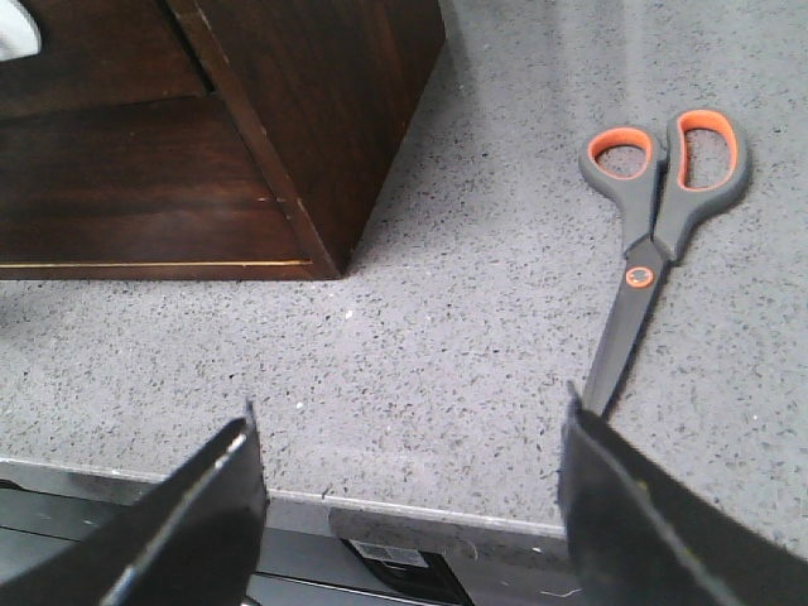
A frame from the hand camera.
To point the jaws dead-on at the drawer located at 110,51, how much should they move horizontally and vertically in the gripper frame?
[A] 12 cm to the right, 7 cm up
[B] 12 cm to the left, 7 cm down
[C] 12 cm to the left, 7 cm up
[D] 12 cm to the right, 7 cm down
=> [C]
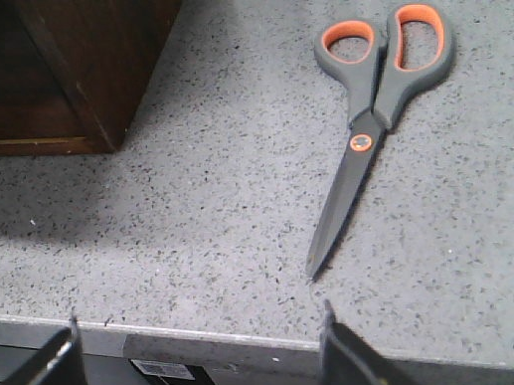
To point the jaws dead-on at the scissors located at 380,92, how much should they move horizontally and vertically in the gripper frame?
[A] 10 cm to the right, 5 cm down
[B] 10 cm to the left, 5 cm up
[C] 10 cm to the left, 5 cm down
[D] 10 cm to the right, 5 cm up
=> [D]
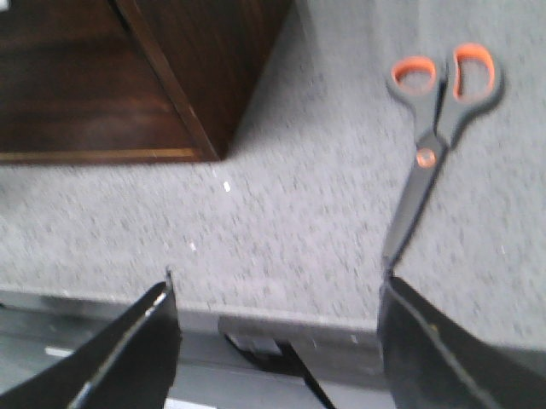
To point the jaws dead-on at the scissors located at 438,104, how much should they move horizontally and vertically in the gripper frame?
[A] 11 cm to the right, 3 cm down
[B] 11 cm to the right, 3 cm up
[C] 11 cm to the left, 3 cm up
[D] 11 cm to the left, 3 cm down
=> [B]
